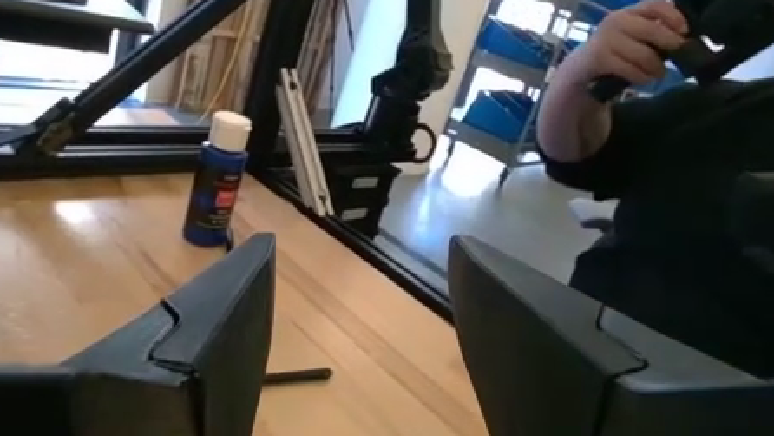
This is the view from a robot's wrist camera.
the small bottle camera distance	40.0 cm
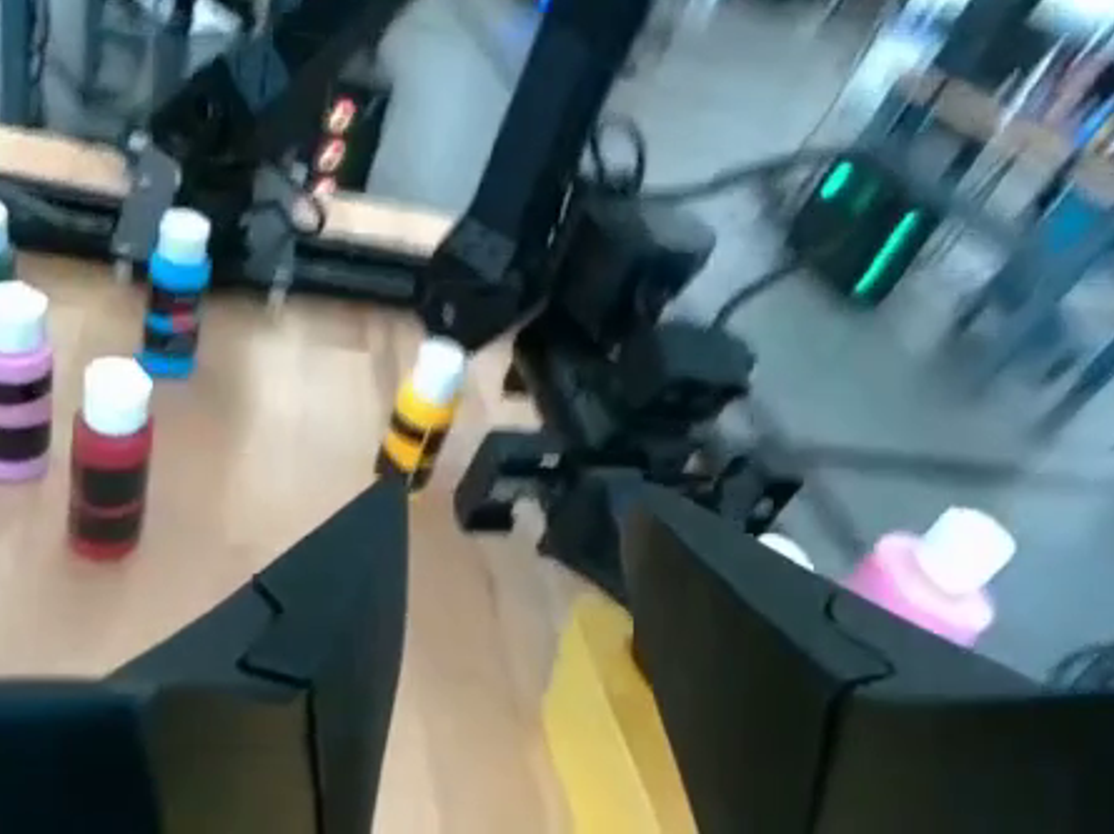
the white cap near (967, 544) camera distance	30.6 cm
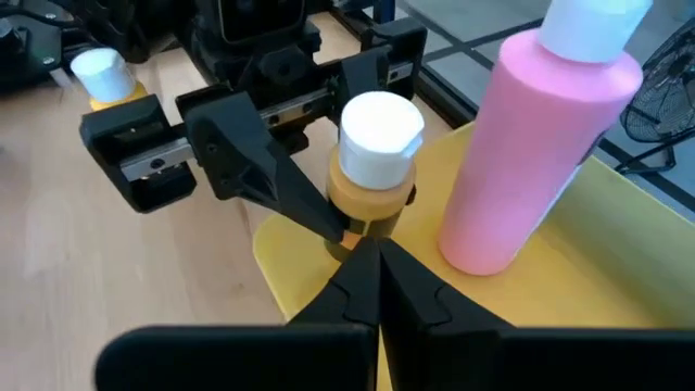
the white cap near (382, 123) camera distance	11.7 cm
